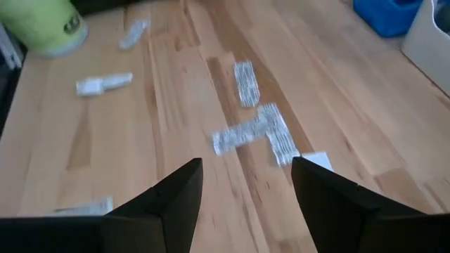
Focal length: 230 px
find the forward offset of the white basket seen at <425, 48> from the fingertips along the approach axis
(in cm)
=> 21.7
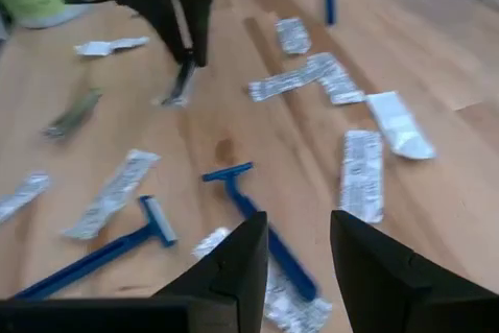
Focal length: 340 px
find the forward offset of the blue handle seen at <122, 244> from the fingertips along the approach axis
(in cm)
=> 10.3
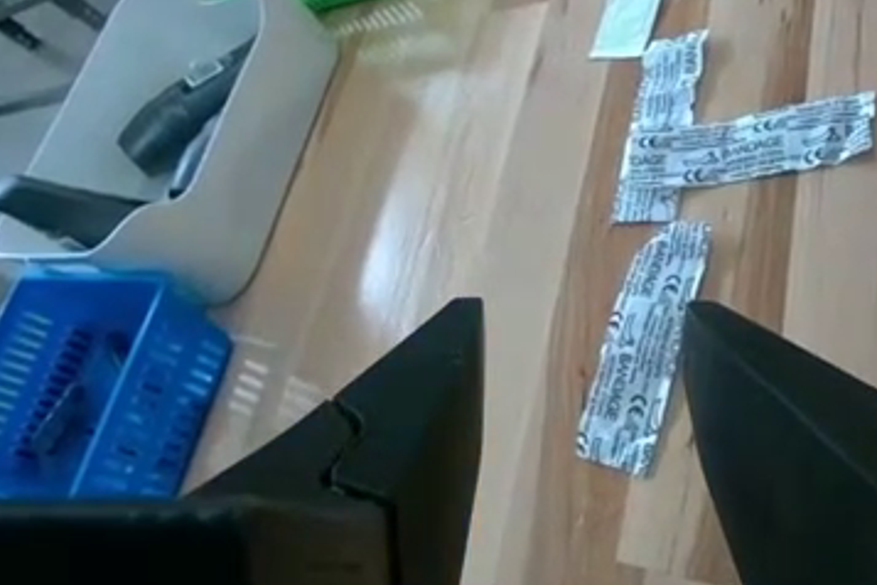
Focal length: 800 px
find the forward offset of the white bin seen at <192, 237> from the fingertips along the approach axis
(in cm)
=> 26.6
